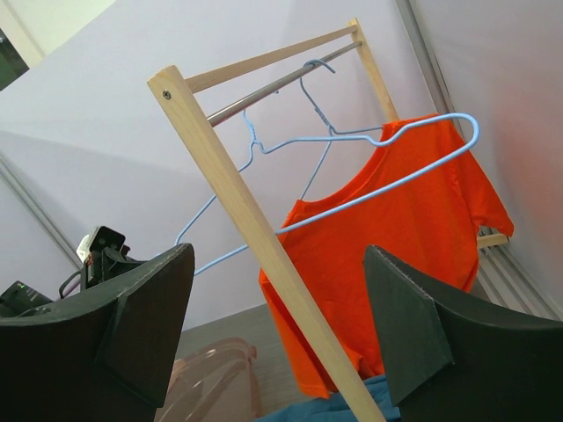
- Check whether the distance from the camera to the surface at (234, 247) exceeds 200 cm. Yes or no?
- No.
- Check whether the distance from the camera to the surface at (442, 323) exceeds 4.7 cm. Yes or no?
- Yes.
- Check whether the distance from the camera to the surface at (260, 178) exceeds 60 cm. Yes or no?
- Yes.
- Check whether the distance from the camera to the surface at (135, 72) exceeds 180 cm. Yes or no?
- No.
